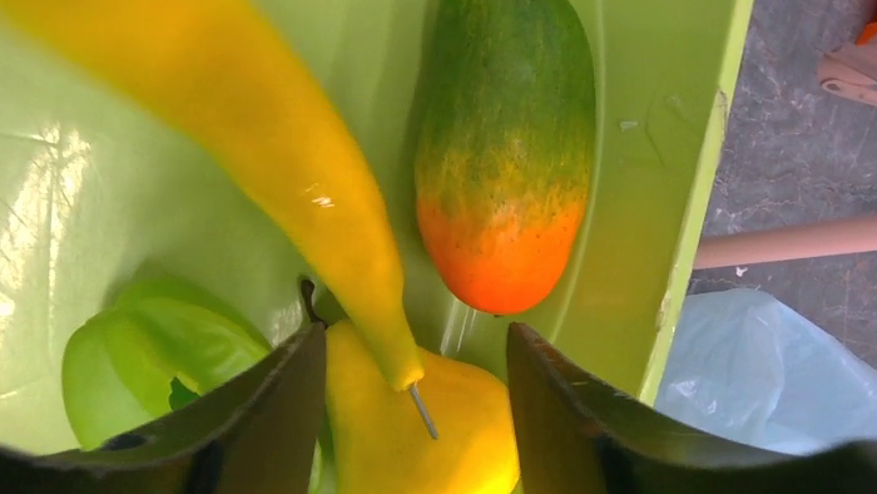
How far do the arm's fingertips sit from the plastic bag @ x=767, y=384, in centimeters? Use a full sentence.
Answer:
From the end effector fingertips to the plastic bag @ x=767, y=384 it is 15.7 cm.
